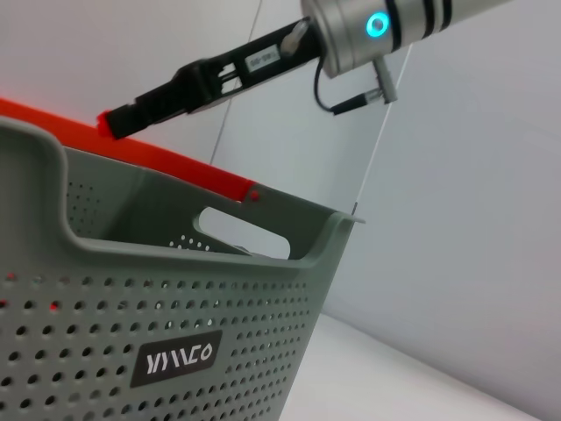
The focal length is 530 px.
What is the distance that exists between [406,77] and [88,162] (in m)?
0.617

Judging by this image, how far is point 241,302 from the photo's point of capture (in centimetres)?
29.8

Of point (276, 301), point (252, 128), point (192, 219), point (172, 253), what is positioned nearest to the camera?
point (172, 253)

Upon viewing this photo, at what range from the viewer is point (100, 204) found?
1.627 feet

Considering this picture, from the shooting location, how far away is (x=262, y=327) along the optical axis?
0.325 metres

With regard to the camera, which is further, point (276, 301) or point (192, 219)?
point (192, 219)

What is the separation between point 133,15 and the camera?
479 mm

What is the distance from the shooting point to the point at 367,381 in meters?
0.663

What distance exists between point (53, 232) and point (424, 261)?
2.499 ft

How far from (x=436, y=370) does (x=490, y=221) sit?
245 mm

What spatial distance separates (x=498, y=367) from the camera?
0.811m

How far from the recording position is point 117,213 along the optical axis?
511mm

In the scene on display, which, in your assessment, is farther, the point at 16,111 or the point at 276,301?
the point at 16,111

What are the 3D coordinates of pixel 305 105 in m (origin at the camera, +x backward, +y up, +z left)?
(-0.728, 0.148, -0.042)

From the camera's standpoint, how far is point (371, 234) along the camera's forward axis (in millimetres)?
924

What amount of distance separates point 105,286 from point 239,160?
17.48 inches

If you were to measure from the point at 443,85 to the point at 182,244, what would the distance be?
573 millimetres

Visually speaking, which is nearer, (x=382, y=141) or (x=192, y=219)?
(x=192, y=219)

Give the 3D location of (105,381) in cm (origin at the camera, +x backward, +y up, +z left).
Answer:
(-23.5, -7.4, 7.4)

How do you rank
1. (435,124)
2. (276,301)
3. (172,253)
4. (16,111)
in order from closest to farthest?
(172,253)
(276,301)
(16,111)
(435,124)

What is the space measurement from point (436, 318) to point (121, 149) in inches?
23.05

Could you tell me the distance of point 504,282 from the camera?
816 millimetres

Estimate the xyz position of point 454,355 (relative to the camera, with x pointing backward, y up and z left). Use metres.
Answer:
(-0.842, -0.222, -0.281)
